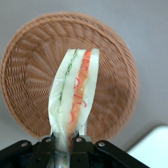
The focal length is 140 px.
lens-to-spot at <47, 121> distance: 0.346 metres
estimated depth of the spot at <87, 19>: 0.238 metres
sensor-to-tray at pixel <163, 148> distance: 0.346 metres
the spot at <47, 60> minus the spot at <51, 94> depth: 0.165 metres
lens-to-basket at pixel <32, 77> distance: 0.325 metres
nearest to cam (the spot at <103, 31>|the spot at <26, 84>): the spot at <103, 31>
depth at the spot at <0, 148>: 0.410 metres
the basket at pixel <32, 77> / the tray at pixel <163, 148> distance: 0.372 metres
